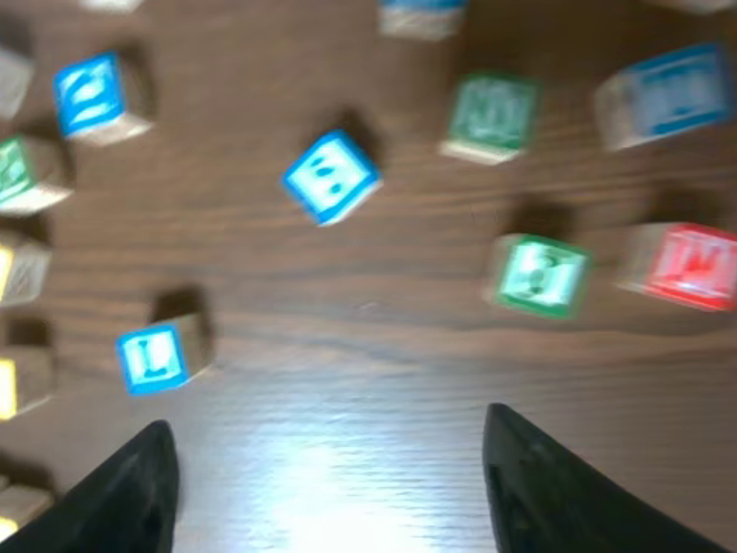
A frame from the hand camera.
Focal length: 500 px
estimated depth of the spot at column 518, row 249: 21.7 centimetres.
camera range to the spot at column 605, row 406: 25.1 centimetres.
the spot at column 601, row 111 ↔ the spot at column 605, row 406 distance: 13.9 centimetres.
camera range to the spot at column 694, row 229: 21.1 centimetres.
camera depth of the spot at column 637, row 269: 23.1 centimetres.
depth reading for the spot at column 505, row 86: 21.1 centimetres.
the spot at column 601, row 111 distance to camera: 23.9 centimetres.
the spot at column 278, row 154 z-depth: 25.0 centimetres.
